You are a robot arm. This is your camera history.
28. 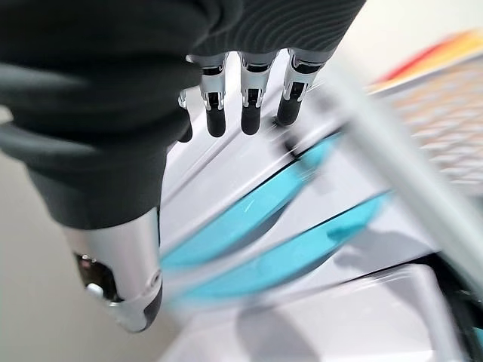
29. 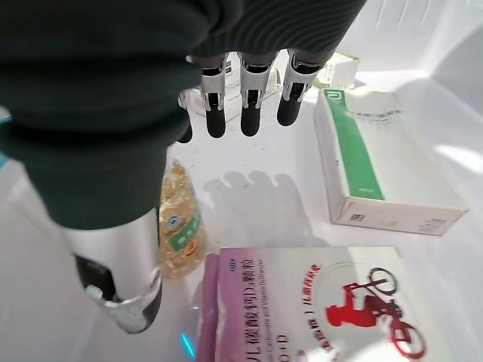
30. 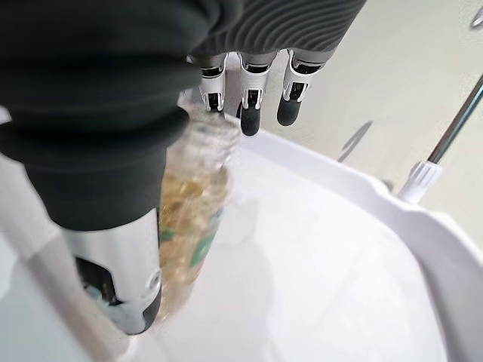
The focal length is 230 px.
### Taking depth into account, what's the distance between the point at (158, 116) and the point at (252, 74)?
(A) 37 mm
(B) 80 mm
(B)

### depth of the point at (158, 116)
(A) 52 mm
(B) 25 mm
(A)

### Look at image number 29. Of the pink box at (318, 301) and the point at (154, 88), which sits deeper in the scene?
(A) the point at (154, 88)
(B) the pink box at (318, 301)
(B)

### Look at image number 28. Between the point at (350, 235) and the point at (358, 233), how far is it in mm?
8 mm

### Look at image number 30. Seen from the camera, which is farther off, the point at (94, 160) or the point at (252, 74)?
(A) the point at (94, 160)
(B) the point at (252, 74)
(B)

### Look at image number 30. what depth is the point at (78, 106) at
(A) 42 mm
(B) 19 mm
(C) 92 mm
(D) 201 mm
(A)

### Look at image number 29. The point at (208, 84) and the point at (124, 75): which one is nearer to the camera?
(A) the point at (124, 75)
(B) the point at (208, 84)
(A)

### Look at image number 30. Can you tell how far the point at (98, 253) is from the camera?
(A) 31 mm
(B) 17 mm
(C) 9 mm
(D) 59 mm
(D)

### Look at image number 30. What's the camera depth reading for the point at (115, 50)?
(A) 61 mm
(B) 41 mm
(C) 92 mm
(B)

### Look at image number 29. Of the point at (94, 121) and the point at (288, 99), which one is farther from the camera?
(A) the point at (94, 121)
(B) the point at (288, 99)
(B)

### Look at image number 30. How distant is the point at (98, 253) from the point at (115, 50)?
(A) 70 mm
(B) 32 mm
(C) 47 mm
(C)

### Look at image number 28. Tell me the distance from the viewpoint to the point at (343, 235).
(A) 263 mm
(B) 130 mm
(A)

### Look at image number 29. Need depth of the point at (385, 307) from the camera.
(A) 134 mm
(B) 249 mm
(A)

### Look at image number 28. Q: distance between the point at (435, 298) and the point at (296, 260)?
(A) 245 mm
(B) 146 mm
(B)

